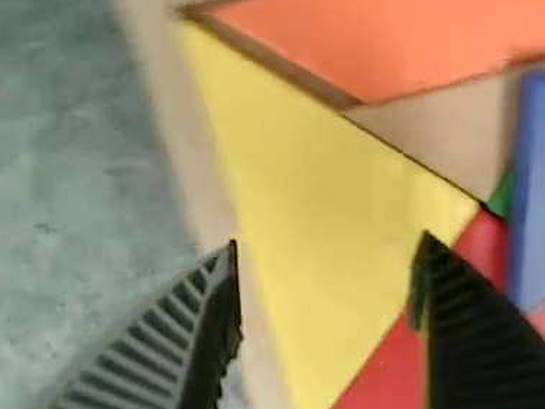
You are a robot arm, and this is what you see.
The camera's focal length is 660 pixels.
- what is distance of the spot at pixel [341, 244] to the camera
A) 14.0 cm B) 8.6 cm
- A)
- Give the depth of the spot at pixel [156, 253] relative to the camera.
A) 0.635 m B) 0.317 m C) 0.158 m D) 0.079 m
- C)
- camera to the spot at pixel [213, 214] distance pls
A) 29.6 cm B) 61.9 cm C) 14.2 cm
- C)
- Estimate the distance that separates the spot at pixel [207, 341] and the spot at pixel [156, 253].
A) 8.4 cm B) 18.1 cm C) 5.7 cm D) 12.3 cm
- C)
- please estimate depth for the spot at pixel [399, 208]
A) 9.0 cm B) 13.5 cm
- B)
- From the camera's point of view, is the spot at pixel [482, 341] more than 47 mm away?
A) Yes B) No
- A)
